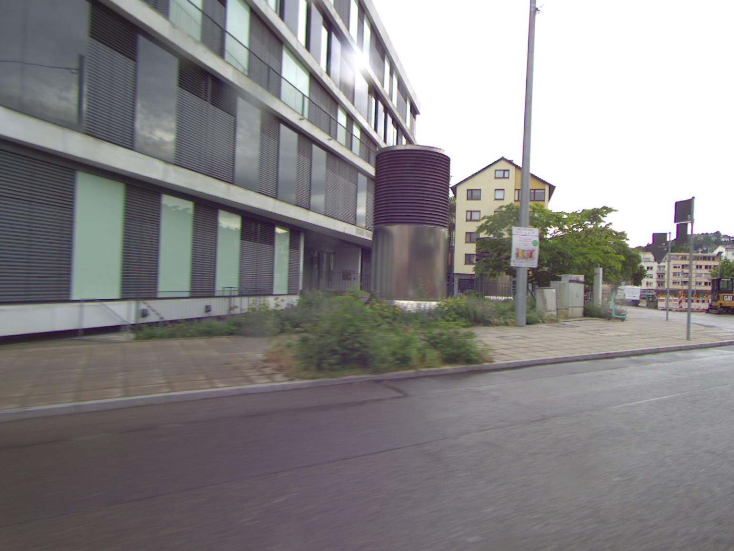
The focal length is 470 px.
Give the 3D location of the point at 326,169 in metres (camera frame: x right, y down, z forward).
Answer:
(-1.94, -4.89, 22.94)

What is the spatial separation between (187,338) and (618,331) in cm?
1087

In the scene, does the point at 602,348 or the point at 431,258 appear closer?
the point at 602,348

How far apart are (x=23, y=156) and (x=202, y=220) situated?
586 centimetres

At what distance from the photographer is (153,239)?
1346cm

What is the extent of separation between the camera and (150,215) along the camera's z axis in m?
13.4

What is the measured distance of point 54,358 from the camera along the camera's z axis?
25.5ft

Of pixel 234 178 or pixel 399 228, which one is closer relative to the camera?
pixel 399 228

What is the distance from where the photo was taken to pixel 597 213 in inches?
867

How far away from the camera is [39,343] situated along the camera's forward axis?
9.22 metres

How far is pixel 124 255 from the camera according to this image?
492 inches

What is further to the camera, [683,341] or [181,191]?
[181,191]

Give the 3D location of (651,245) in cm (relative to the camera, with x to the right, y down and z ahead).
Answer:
(1259, -129, 2024)

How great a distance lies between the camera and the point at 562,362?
27.8 ft

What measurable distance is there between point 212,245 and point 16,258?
658 centimetres

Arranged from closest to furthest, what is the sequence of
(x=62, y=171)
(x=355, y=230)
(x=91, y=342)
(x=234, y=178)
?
(x=91, y=342)
(x=62, y=171)
(x=234, y=178)
(x=355, y=230)

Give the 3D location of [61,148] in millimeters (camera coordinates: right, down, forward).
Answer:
(-6366, -2552, 10262)

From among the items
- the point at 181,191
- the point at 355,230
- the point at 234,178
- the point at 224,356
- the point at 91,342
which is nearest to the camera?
the point at 224,356

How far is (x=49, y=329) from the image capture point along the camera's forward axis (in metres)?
10.8

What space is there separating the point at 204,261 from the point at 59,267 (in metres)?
5.13

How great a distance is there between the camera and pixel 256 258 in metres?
18.9

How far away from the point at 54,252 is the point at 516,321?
39.8 feet

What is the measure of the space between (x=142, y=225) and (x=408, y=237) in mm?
7553
